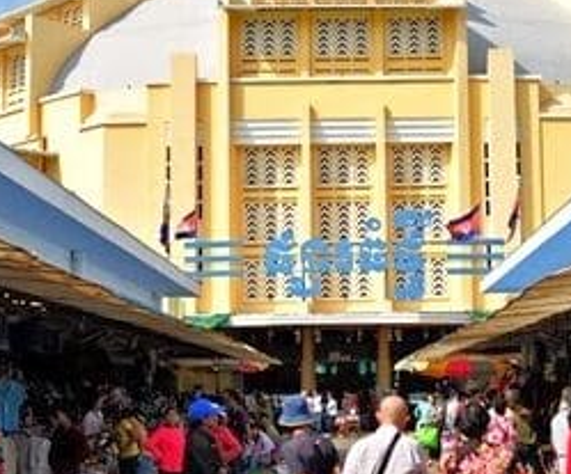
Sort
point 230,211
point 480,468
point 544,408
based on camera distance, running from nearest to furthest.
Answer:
1. point 480,468
2. point 544,408
3. point 230,211

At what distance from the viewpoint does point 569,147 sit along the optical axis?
4004 cm

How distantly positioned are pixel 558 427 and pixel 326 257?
26.4 metres

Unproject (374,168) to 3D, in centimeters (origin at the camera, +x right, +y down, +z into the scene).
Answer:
(250, -192, 3953)

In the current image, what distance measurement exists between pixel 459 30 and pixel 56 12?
1699cm

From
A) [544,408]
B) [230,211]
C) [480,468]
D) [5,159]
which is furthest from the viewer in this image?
[230,211]

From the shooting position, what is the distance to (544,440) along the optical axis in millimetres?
18833

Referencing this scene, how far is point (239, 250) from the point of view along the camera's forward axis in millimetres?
39250

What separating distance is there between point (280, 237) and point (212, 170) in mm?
2706

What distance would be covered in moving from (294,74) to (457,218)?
7.63m

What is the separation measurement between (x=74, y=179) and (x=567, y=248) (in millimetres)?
27502

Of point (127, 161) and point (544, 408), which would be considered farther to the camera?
point (127, 161)

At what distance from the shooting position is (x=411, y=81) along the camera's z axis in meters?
39.9

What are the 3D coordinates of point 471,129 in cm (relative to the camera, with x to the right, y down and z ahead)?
(523, -303, 3970)

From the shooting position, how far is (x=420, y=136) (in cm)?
3957

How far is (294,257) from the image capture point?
38900 millimetres

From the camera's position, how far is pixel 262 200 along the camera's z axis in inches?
1568

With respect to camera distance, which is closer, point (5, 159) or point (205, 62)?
point (5, 159)

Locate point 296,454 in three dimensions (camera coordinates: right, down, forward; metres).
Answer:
(0.07, 1.27, 8.27)

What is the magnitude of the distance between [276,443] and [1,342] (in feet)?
42.7

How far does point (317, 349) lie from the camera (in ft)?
145

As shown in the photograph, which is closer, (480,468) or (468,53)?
(480,468)

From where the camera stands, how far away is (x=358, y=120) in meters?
39.5
